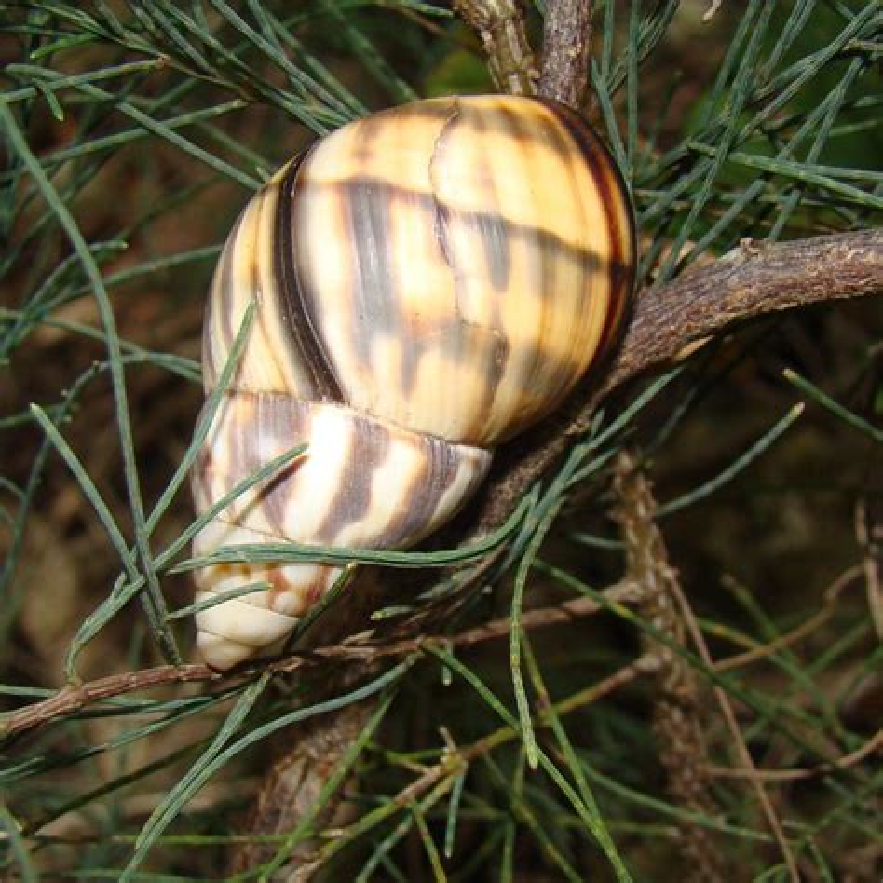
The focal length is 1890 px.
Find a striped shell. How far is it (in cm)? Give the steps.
Pixel: (401, 330)
Endpoints: (200, 643), (557, 107)
Size in pixels = √((557 − 200)² + (643 − 107)²) = 644 px
True size ≈ 4.9 cm
Depth = focal length × true size ÷ size in pixels = 1890 × 4.9 ÷ 644 = 14.4 cm
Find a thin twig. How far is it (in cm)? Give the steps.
Pixel: (736, 736)
Endpoints: (677, 587), (796, 882)
Size in pixels = √((796 − 677)² + (882 − 587)²) = 318 px
True size ≈ 3.1 cm
Depth = focal length × true size ÷ size in pixels = 1890 × 3.1 ÷ 318 = 18.4 cm
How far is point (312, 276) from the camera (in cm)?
14.4
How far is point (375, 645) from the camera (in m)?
0.16
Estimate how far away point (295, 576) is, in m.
0.14
